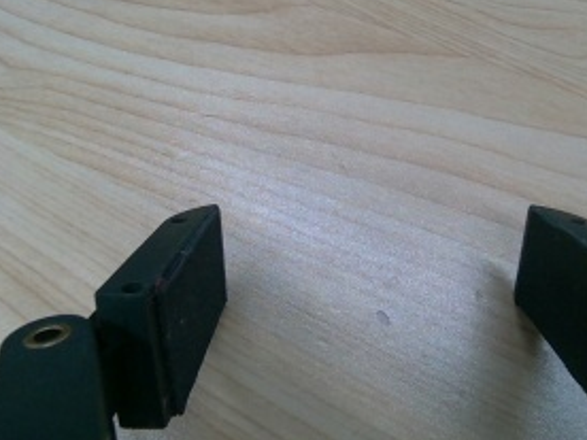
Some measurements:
Which sits closer to the camera, the surface at (x=154, y=394) or the surface at (x=230, y=103), in this frame? Tell me briefly.
Answer: Looks like the surface at (x=154, y=394).
Which is closer to the camera if you compare the surface at (x=35, y=86) and the surface at (x=313, y=196)? Tell me briefly.
Answer: The surface at (x=313, y=196).
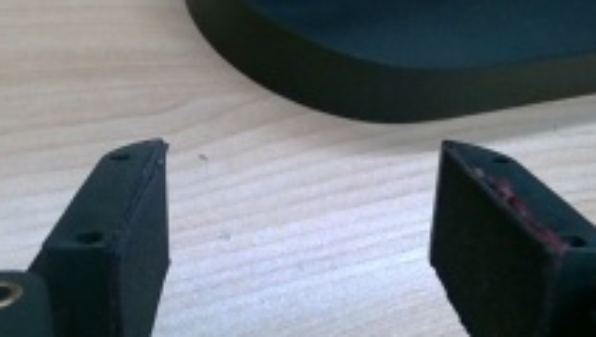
Which sits closer to the camera, the surface at (x=572, y=60) or the surface at (x=454, y=217), in this frame? Tell me briefly.
Answer: Looks like the surface at (x=454, y=217).
Which is closer to the camera if you compare the surface at (x=108, y=299) and the surface at (x=307, y=91)? Tell me briefly.
Answer: The surface at (x=108, y=299).
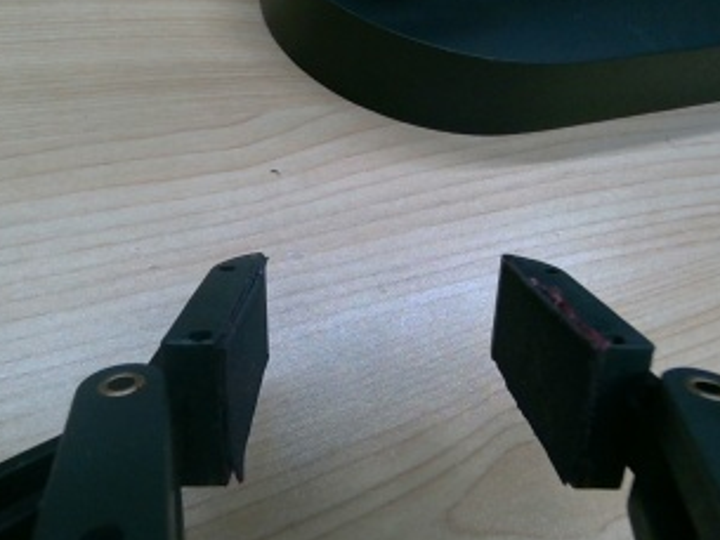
Which sits closer to the camera, the surface at (x=90, y=239) or the surface at (x=397, y=142), in this frame? Tell me briefly.
Answer: Looks like the surface at (x=90, y=239).
Which is closer to the camera if you compare the surface at (x=289, y=211) and the surface at (x=237, y=420)? Tell me briefly.
Answer: The surface at (x=237, y=420).
